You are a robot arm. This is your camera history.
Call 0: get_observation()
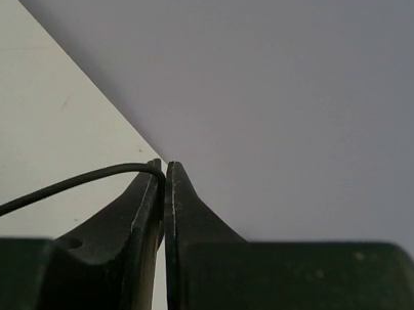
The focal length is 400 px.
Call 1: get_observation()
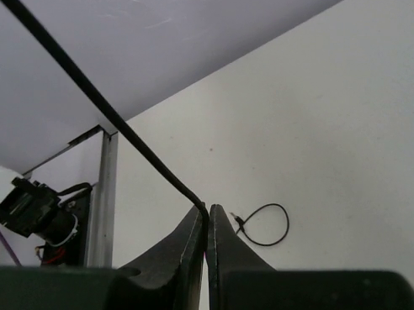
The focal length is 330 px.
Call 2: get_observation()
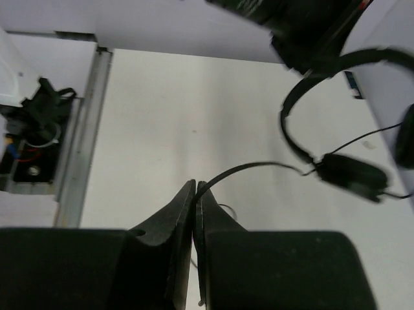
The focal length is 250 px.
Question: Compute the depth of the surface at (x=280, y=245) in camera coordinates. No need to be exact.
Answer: 0.03 meters

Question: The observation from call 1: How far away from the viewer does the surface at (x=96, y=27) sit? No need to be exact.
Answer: 0.70 meters

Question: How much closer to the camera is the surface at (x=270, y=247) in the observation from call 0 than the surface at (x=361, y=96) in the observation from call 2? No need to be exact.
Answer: 0.67 meters

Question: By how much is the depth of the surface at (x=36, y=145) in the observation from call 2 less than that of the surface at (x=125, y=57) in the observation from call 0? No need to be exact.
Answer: 0.09 meters

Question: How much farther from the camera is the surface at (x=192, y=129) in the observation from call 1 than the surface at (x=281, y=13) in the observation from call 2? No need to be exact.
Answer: 0.44 meters

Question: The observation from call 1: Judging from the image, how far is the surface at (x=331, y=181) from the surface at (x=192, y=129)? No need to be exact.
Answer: 0.31 meters

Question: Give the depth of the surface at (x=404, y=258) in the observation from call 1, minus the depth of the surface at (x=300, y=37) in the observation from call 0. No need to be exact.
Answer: -0.13 meters

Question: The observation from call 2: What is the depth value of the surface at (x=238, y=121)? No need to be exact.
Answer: 0.60 meters

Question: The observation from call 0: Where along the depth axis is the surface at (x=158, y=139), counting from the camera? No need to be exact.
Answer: 0.64 meters

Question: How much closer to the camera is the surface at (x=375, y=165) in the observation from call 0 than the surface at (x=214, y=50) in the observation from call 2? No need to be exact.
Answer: 0.21 meters

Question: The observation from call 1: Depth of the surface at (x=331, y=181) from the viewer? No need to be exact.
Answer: 0.43 meters

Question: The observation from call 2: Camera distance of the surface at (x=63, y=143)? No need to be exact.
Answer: 0.52 meters

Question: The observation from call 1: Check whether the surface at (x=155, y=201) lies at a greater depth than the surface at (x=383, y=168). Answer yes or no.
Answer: Yes

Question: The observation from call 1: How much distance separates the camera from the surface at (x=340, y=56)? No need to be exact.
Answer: 0.59 meters

